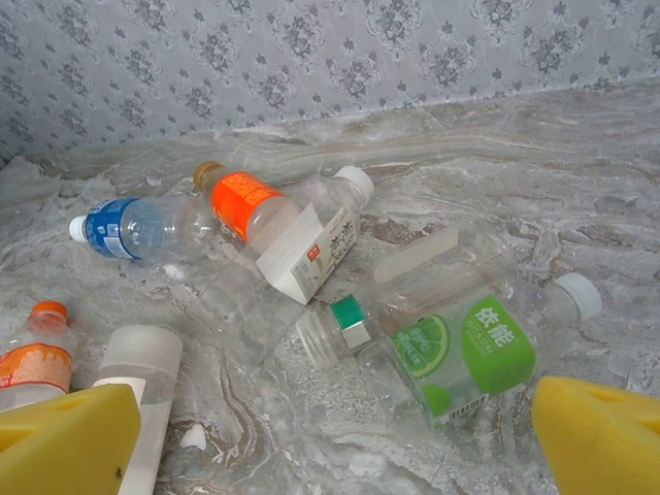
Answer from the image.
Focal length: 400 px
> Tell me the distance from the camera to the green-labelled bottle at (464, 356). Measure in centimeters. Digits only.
24.0
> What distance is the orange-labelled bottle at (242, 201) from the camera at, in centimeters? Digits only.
37.2
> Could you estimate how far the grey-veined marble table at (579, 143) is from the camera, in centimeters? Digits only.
40.6
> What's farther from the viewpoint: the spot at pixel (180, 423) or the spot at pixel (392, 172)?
spot at pixel (392, 172)
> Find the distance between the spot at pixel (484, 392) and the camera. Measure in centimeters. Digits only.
24.1
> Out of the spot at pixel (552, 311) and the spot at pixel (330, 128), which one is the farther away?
spot at pixel (330, 128)
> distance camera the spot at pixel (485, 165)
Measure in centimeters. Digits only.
41.7
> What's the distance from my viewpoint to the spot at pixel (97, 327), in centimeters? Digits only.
39.7
